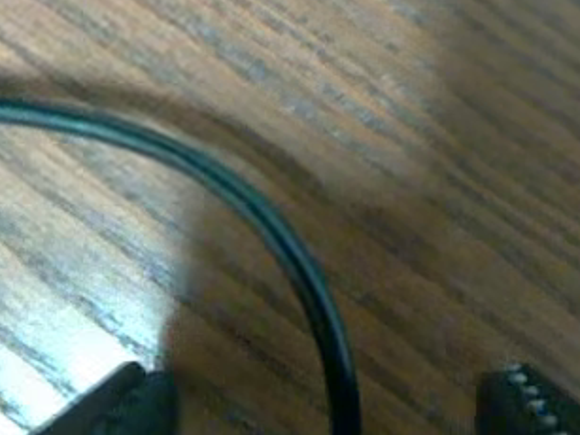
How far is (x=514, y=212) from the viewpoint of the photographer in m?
0.103

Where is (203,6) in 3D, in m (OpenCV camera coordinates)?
(-0.015, -0.037, 0.105)

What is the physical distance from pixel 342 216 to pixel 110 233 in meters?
0.039

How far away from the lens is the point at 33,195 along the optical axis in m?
0.106

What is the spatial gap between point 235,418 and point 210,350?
12 mm

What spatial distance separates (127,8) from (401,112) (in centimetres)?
5.1

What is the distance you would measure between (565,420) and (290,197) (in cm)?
5.4

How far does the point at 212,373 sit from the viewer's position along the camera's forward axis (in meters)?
0.105

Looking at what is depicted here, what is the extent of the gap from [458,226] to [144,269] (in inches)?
2.11

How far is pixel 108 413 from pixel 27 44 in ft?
0.212

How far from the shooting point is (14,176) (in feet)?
0.350

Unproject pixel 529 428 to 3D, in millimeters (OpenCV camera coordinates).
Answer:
(32, 28, 82)

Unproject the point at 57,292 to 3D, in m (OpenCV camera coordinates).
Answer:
(-0.039, 0.012, 0.106)

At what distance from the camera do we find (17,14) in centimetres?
10.7

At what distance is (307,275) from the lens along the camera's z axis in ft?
0.342

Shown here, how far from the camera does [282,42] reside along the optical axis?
0.344 ft

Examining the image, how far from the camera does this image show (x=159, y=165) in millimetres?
106

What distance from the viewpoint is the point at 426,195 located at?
0.104 metres
